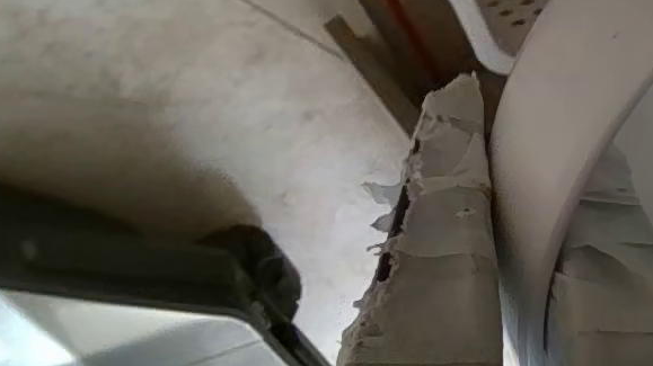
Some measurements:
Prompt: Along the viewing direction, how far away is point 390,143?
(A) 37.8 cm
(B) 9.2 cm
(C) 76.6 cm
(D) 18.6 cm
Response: (C) 76.6 cm

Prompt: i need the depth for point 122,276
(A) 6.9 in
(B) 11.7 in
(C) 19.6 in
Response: (C) 19.6 in

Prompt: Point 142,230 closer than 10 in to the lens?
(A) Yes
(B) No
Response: (B) No

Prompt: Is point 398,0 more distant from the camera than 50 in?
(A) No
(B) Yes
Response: (A) No

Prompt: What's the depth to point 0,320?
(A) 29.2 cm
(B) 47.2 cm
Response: (B) 47.2 cm

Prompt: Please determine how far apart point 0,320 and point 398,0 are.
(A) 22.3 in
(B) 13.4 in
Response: (B) 13.4 in

